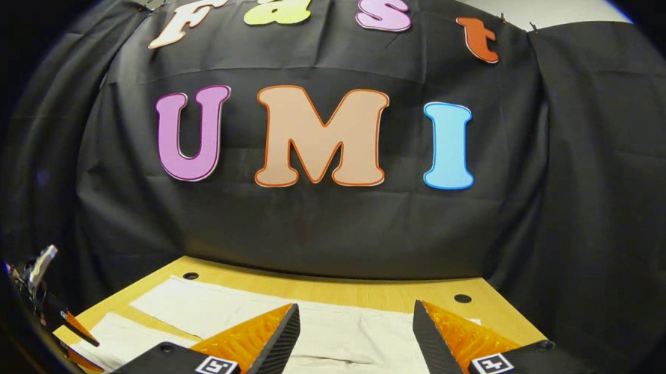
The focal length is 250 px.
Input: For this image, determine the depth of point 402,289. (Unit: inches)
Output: Depth: 23.2in.
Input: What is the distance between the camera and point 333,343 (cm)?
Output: Roughly 36.0cm.
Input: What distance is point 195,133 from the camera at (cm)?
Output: Approximately 55.2cm.
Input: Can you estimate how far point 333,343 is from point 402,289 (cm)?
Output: approx 30.4cm
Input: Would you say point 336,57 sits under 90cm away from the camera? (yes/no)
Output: Yes.
